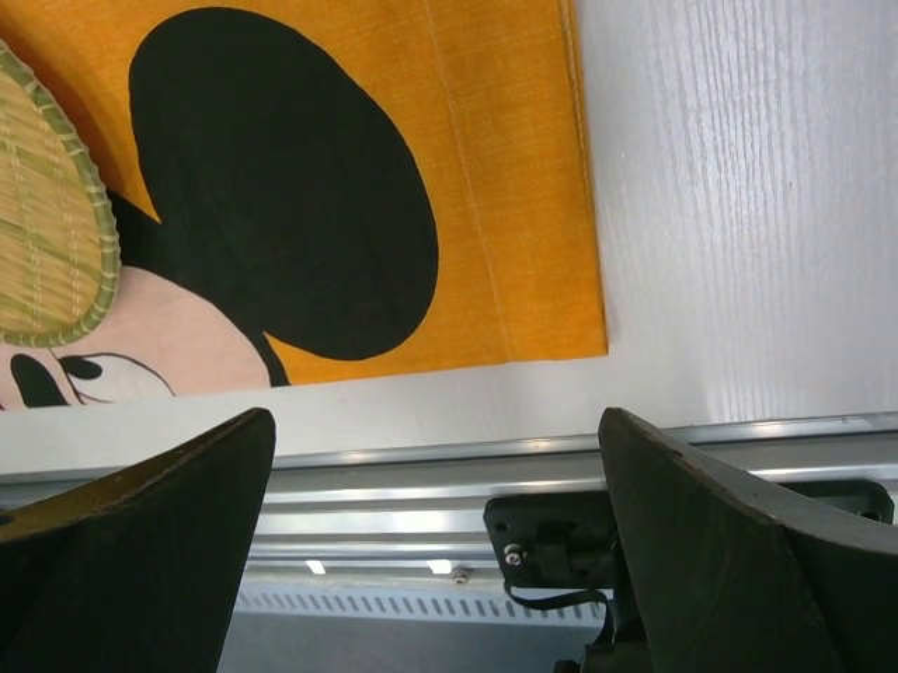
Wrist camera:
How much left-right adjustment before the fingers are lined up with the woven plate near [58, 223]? 0.191 m to the left
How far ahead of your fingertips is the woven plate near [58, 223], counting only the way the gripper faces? 0.139 m
